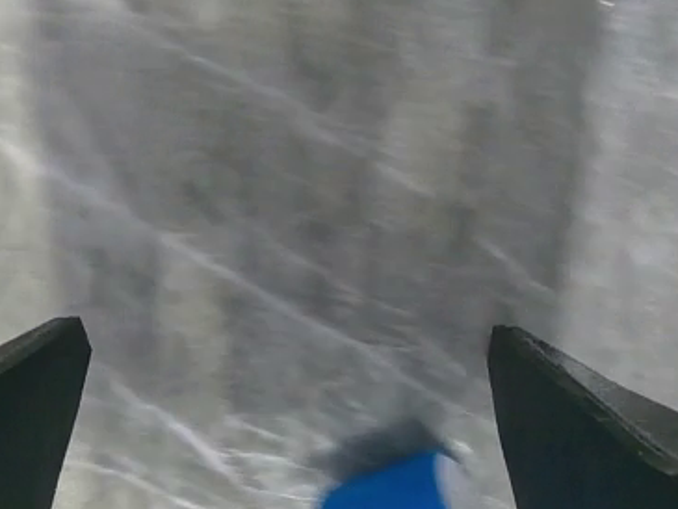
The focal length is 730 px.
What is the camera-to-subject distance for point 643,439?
0.290 ft

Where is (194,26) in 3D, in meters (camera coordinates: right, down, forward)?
(-0.025, -0.039, 0.123)

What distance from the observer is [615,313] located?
0.486 feet

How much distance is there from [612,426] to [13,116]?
0.11m

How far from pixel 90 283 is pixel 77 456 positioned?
0.178 feet

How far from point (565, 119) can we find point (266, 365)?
80 mm

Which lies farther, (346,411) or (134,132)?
(346,411)

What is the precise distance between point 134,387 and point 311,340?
0.04m

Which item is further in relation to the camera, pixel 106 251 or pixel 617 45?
pixel 106 251

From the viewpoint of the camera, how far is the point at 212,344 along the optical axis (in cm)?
15.9

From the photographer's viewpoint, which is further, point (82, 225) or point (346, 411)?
point (346, 411)

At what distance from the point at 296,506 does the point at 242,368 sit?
0.151 feet

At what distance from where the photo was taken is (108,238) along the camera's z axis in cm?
14.6

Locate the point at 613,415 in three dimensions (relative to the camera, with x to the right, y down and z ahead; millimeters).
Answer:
(36, 21, 96)

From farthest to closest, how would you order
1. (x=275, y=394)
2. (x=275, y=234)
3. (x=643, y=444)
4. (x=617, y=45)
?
(x=275, y=394), (x=275, y=234), (x=617, y=45), (x=643, y=444)

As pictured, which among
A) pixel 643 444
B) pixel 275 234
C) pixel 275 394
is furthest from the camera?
pixel 275 394

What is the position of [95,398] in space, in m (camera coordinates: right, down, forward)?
(-0.057, 0.034, 0.169)

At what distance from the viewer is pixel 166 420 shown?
0.562 ft

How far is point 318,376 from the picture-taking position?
0.16m

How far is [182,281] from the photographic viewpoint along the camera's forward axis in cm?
15.0

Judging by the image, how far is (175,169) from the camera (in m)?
0.14

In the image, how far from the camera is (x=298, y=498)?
0.18 m

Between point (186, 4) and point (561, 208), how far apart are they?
0.251ft
